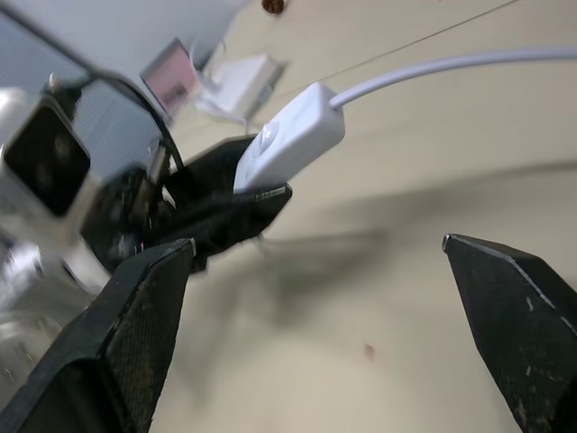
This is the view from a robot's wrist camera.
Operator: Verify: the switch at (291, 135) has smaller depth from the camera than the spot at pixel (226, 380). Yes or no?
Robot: Yes
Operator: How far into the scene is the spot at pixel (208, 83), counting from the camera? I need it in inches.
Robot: 20.8 inches, roughly.
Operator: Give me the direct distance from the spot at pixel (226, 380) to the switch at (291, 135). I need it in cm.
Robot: They're about 18.6 centimetres apart.
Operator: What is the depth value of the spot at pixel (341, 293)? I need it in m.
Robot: The depth is 0.207 metres.
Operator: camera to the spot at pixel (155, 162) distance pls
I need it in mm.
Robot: Roughly 188 millimetres.
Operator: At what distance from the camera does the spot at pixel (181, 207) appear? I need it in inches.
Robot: It's about 6.9 inches away.
